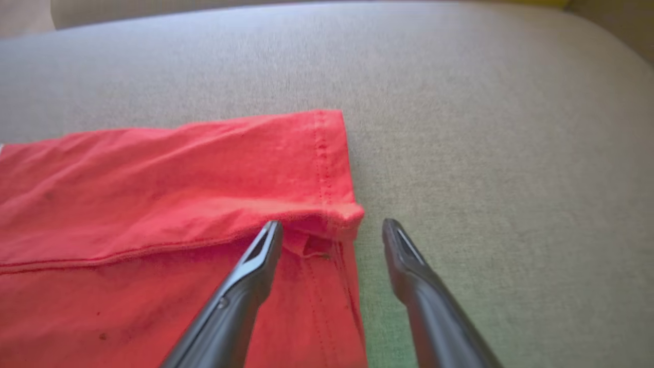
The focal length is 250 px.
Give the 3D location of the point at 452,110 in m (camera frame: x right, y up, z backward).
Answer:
(0.090, 0.052, -0.186)

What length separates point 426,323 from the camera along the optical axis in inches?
2.53

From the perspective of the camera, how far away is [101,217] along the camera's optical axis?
0.131 metres

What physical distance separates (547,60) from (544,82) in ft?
0.117

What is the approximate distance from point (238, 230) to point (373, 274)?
7.2 centimetres

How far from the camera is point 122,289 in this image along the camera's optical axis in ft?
0.387

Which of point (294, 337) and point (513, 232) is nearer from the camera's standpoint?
point (294, 337)

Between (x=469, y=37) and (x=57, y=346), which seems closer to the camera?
(x=57, y=346)

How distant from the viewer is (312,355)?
0.345 feet

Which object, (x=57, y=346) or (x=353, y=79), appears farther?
(x=353, y=79)

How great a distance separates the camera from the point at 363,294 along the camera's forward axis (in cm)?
12.6

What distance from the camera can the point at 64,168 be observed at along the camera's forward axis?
14.3 centimetres

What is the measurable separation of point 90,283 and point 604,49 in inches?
17.76

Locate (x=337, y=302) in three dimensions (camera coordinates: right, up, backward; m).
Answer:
(0.005, -0.056, -0.116)

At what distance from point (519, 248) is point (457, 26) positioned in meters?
0.219

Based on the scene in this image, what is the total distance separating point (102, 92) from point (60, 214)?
127mm

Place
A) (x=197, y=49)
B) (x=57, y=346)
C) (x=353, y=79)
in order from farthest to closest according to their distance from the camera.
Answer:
(x=197, y=49)
(x=353, y=79)
(x=57, y=346)

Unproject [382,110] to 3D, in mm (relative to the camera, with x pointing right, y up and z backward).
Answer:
(39, 52, -186)

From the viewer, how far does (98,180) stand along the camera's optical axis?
0.137 metres

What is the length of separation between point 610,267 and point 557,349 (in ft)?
0.196

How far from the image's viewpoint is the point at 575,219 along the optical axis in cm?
14.4

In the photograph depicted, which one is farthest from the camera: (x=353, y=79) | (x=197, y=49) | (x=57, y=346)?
(x=197, y=49)

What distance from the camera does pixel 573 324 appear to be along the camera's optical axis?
117mm
